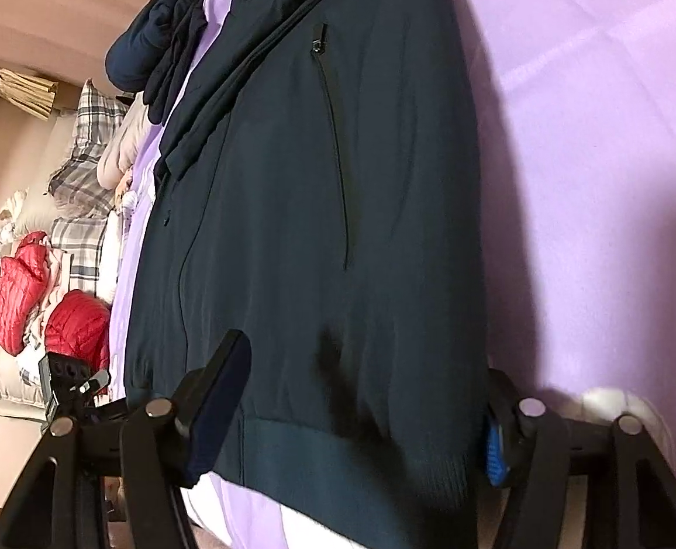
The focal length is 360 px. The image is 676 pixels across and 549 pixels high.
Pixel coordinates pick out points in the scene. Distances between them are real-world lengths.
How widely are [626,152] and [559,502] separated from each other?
0.292 feet

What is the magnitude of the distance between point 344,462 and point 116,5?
1.763 meters

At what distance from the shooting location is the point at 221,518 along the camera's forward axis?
19.8cm

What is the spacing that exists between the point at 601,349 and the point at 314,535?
136 mm

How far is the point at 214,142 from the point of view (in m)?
0.352

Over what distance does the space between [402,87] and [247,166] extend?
0.410ft

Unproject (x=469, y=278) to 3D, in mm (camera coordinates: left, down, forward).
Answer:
(-36, 1, 94)

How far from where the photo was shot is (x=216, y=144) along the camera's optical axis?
0.346 m

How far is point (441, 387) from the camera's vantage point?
87 mm

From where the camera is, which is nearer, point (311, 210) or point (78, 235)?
point (311, 210)

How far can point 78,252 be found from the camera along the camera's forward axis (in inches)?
38.47

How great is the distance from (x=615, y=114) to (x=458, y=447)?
0.338ft

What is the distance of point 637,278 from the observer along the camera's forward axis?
6.8cm

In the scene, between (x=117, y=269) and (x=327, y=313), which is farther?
(x=117, y=269)

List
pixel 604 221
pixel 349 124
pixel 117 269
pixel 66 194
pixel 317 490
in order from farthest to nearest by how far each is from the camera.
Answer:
pixel 66 194 → pixel 117 269 → pixel 349 124 → pixel 317 490 → pixel 604 221

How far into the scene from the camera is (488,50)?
0.113 m

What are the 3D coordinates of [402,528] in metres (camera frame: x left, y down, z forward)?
(-0.017, 0.072, 0.081)

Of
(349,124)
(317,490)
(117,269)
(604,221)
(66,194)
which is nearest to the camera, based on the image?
(604,221)

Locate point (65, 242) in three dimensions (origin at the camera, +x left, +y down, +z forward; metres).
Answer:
(0.950, -0.087, 0.986)

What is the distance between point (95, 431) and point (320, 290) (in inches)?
3.90

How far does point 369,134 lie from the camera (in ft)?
0.451

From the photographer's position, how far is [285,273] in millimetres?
165

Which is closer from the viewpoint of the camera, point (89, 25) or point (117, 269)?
point (117, 269)
